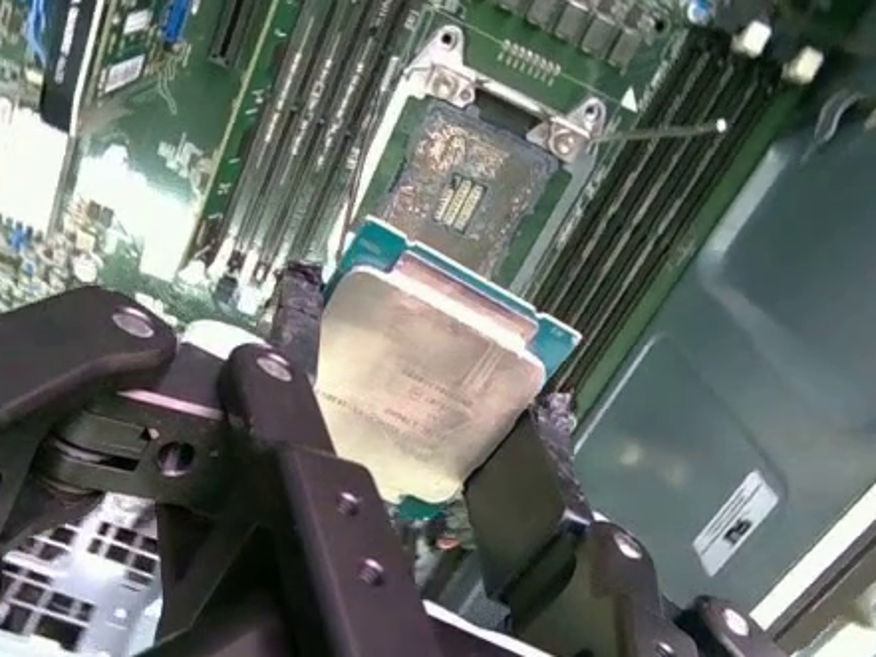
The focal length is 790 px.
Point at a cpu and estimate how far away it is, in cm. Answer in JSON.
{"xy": [418, 374], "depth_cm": 14.3}
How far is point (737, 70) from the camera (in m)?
0.258
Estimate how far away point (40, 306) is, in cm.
9.6
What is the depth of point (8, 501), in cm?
9.1
